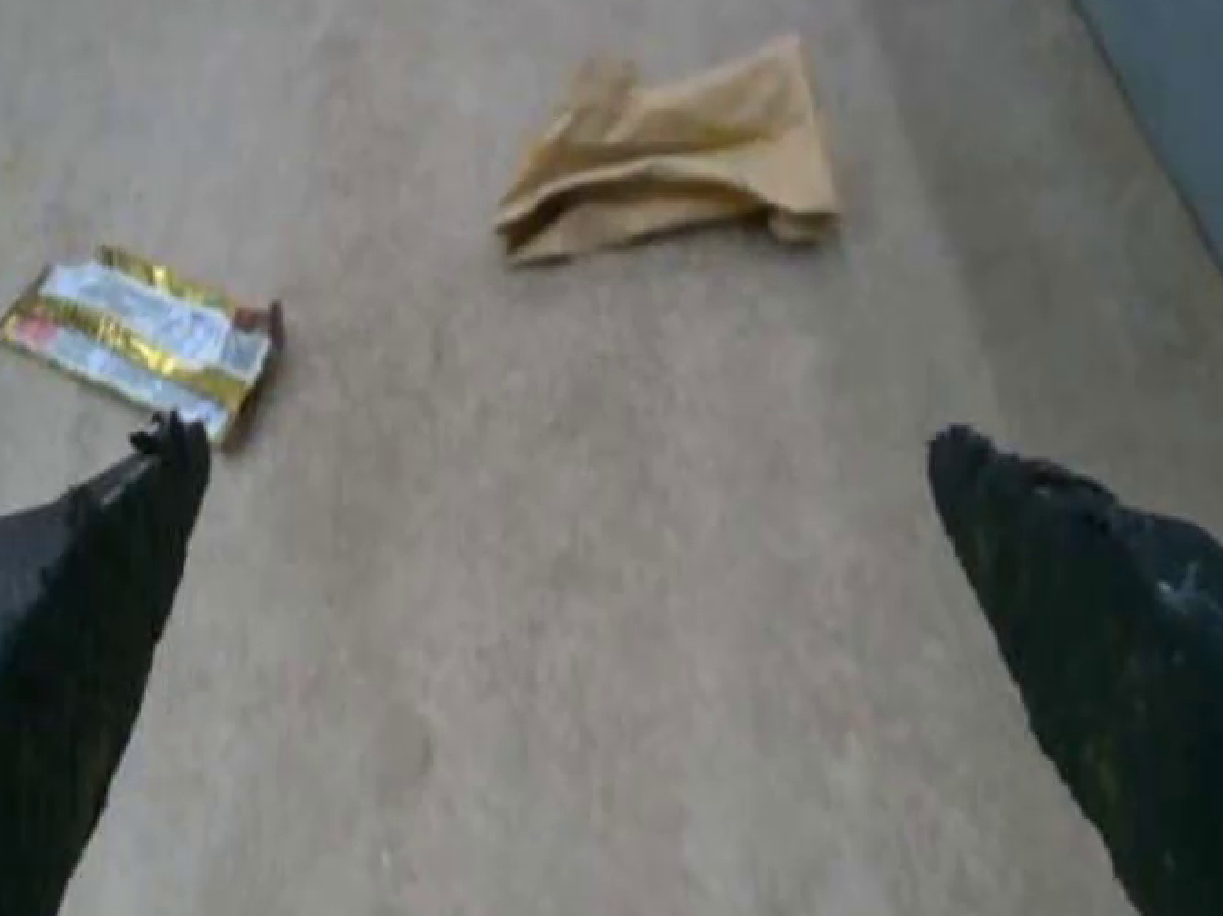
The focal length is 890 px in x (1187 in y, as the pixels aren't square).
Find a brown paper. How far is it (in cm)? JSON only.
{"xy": [720, 146], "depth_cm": 48.1}
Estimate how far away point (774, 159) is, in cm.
47.1
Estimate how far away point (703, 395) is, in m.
0.441
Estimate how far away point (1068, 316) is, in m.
0.434
